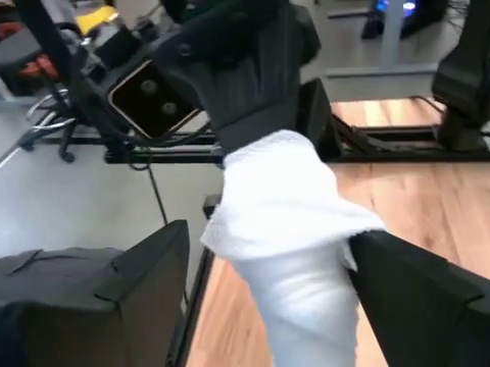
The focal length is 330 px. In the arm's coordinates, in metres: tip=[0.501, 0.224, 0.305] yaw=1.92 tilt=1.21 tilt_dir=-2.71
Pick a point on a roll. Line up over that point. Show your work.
Roll: pixel (281, 214)
Where the gripper would land: (271, 237)
Offset right in the picture ≈ 0.006 m
Offset up in the picture ≈ -0.005 m, after correcting for the viewing angle (in raw pixels, the point is above the landing spot)
Picture right, in the arm's axes = (cos(yaw), sin(yaw)) = (cos(1.92), sin(1.92)) = (-0.342, 0.940)
Picture up, in the arm's axes = (-sin(yaw), cos(yaw)) = (-0.940, -0.342)
Move = offset right * picture right + offset up * picture up = 0.006 * (-0.342, 0.940) + (-0.005) * (-0.940, -0.342) = (0.003, 0.007) m
Target = tip + move = (0.501, 0.224) + (0.003, 0.007) = (0.504, 0.231) m
Distance to move = sqrt(0.003^2 + 0.007^2) = 0.008 m
Lined up already (within 0.02 m)? 0.008 < 0.02, so yes
